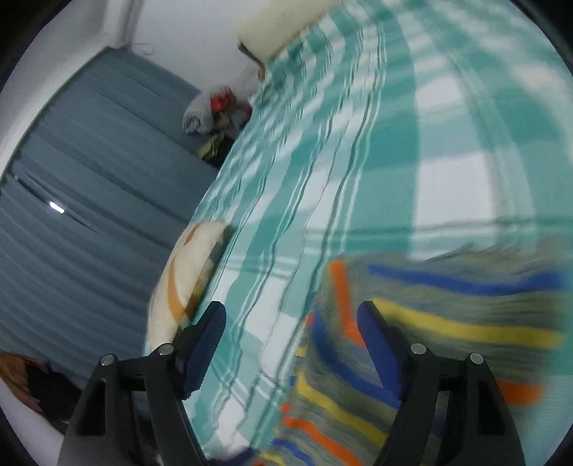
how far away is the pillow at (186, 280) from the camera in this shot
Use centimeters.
43.4
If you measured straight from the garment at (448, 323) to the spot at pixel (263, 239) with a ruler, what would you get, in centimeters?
29.5
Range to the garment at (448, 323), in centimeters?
10.9
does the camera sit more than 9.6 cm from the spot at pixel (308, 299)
yes
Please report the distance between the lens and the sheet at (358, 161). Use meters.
0.272
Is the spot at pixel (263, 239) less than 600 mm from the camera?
yes
